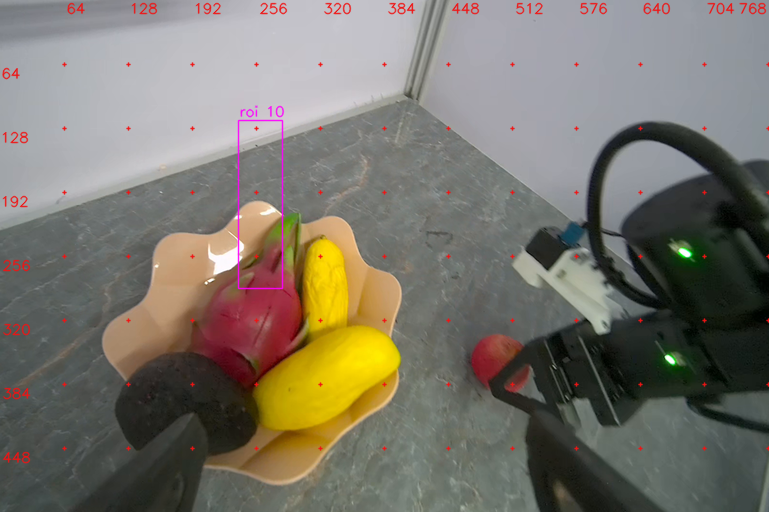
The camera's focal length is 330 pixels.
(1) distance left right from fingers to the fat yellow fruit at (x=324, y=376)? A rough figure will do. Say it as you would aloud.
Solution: Two centimetres to the left
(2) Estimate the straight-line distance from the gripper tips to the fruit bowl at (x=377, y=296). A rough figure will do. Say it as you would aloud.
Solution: Twenty-five centimetres
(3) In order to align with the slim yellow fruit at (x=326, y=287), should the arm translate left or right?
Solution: Left
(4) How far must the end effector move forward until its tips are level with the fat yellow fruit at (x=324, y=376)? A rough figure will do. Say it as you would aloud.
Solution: Twelve centimetres
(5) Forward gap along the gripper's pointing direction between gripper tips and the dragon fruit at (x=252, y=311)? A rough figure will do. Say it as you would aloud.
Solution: Sixteen centimetres
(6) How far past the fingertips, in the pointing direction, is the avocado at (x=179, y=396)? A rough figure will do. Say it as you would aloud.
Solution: Nine centimetres
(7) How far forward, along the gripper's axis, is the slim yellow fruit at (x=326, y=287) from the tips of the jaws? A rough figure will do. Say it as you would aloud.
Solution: Twenty-one centimetres
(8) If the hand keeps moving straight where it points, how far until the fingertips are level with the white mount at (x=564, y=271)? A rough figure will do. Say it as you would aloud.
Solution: Seventeen centimetres
